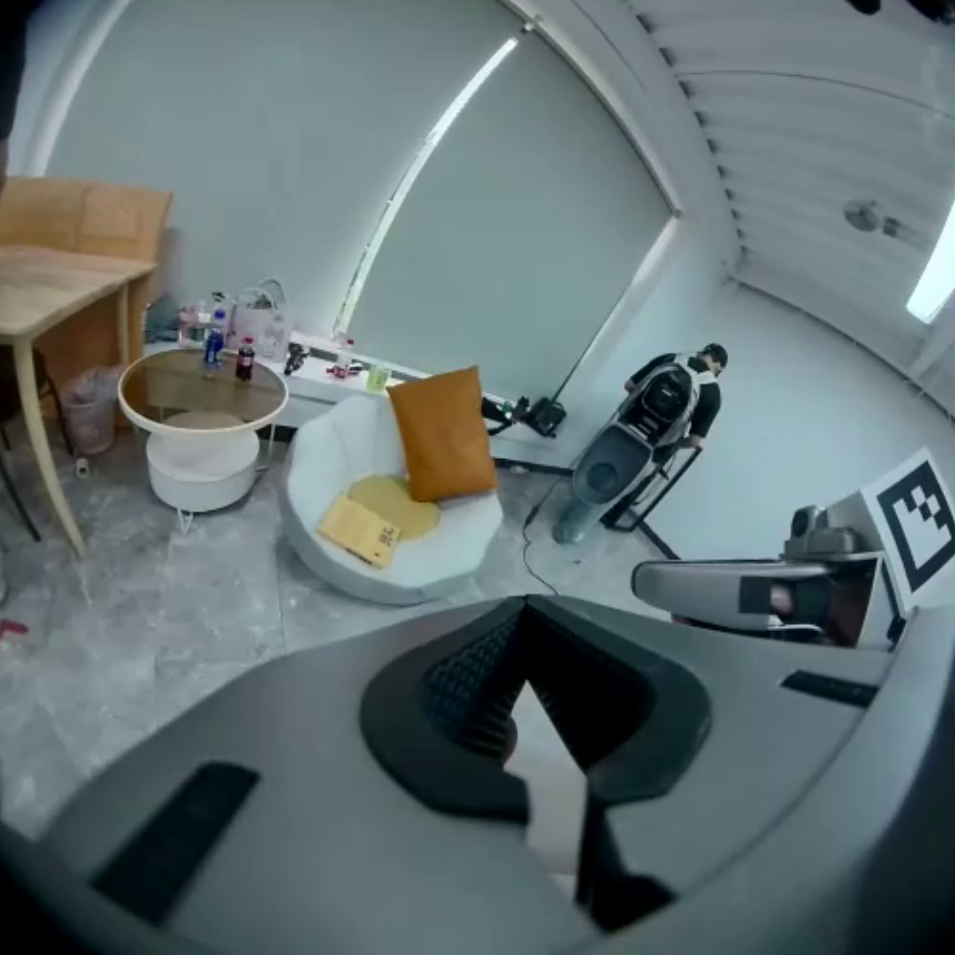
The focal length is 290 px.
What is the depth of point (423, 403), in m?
1.133
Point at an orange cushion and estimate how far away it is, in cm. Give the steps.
Position in the image: (444, 434)
Edges: (432, 377), (456, 495)
Size in the image = √((456 − 432)² + (495 − 377)²) = 120 px
Physical size ≈ 50.6 cm
Distance from the camera = focal length × physical size ÷ size in the image = 290 × 50.6 ÷ 120 = 122.3 cm
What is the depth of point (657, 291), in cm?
201.7
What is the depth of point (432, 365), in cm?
171.5
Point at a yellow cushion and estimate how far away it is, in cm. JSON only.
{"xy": [388, 495], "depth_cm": 111.9}
